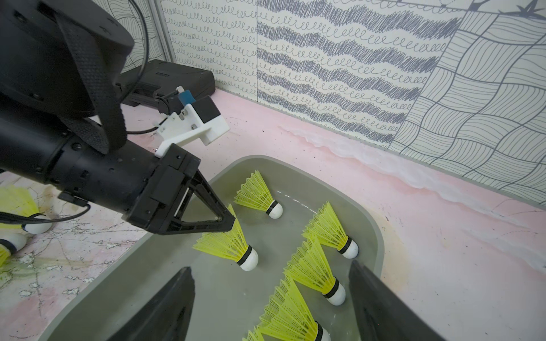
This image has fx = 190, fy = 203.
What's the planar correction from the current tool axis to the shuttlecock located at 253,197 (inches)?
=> left: 1.2, down: 3.7
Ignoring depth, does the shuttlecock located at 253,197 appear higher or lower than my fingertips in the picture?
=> higher
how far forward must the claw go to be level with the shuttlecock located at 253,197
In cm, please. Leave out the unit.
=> 19.8
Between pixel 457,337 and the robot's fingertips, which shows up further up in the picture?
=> the robot's fingertips
